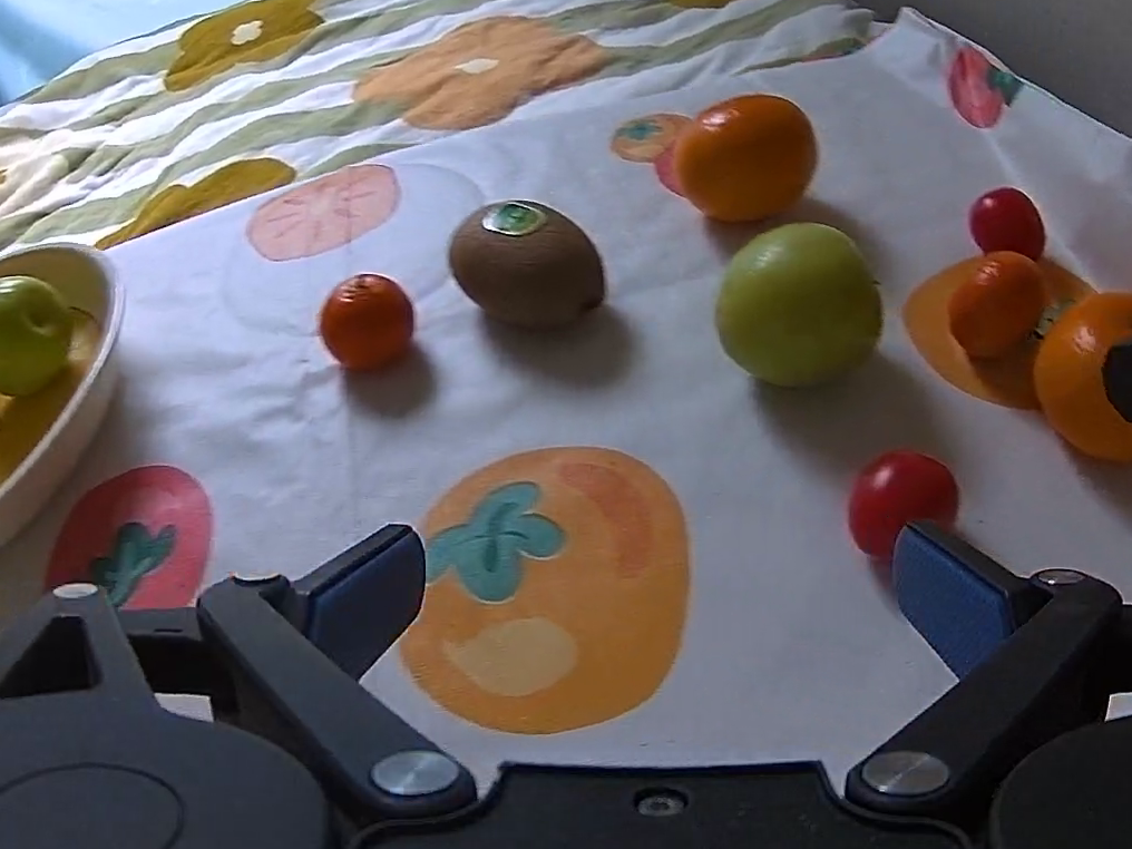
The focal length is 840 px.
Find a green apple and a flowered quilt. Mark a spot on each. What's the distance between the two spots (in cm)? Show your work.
Green apple: at (796, 314), depth ≈ 25.7 cm
Flowered quilt: at (313, 78), depth ≈ 93.8 cm
Offset in the image plane ≈ 57.7 cm
Depth offset = 93.8 − 25.7 = 68.1 cm
Total distance = √(offset in the image plane² + depth offset²) = √(57.7² + 68.1²) = 89.3 cm
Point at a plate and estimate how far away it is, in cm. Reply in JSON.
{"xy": [3, 446], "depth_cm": 27.2}
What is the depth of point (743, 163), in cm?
32.9
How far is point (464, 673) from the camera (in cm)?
21.3
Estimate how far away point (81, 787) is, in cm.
4.6
